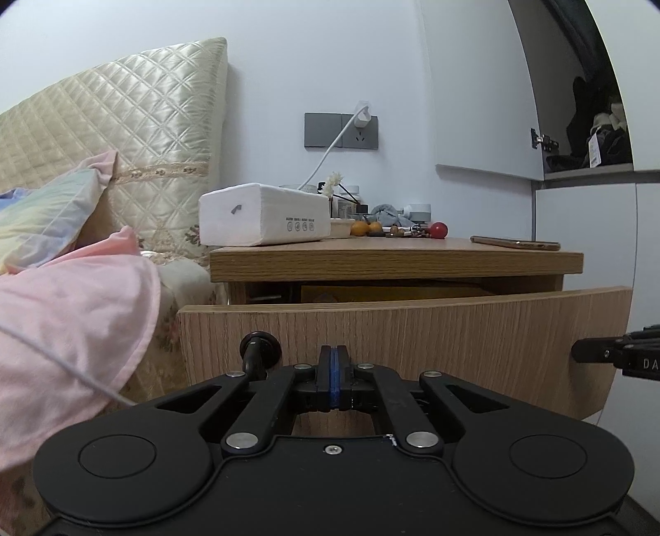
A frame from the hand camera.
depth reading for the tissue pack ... 0.26 m
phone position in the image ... (516, 243)
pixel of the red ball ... (438, 230)
